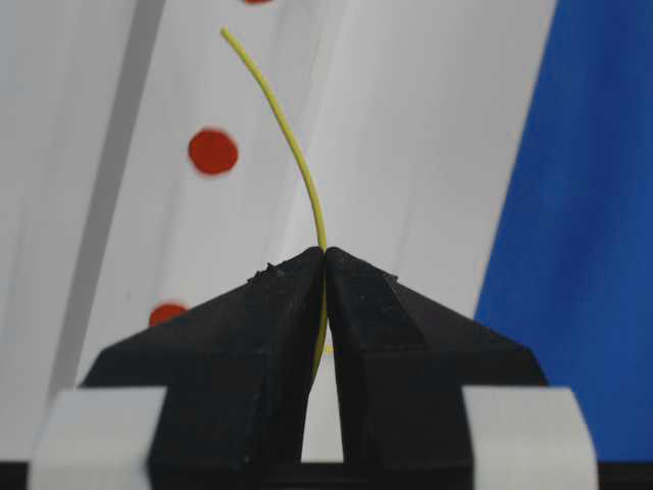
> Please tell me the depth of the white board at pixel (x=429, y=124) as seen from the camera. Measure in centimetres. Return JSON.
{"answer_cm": 26.0}
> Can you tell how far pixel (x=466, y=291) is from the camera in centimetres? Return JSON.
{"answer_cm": 26.6}
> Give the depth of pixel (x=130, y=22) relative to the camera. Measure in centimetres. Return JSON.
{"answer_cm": 23.7}
